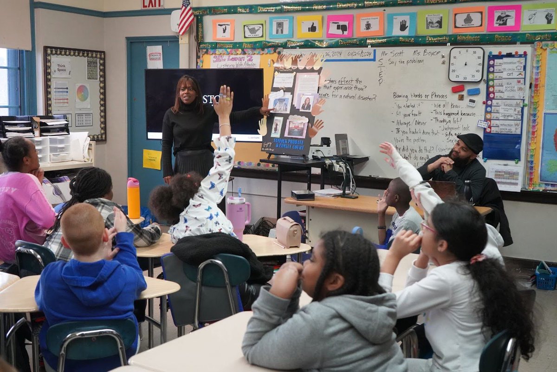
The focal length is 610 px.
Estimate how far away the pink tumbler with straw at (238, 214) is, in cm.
361.1
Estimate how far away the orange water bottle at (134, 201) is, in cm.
390.8
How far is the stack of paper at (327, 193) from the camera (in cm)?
496.9
